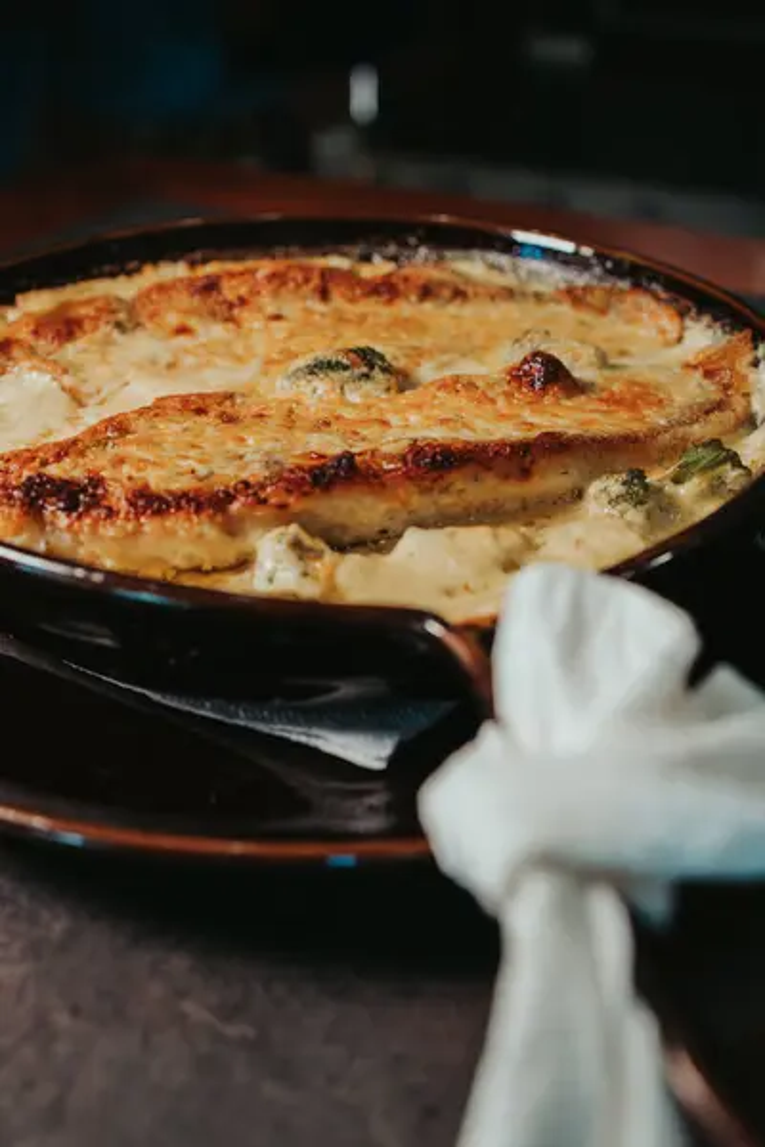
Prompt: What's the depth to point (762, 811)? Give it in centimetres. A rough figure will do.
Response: 51

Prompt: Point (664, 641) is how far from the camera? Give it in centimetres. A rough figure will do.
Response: 54

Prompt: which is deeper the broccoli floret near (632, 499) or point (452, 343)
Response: point (452, 343)

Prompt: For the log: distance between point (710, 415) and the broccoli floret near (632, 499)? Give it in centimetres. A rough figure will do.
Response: 7

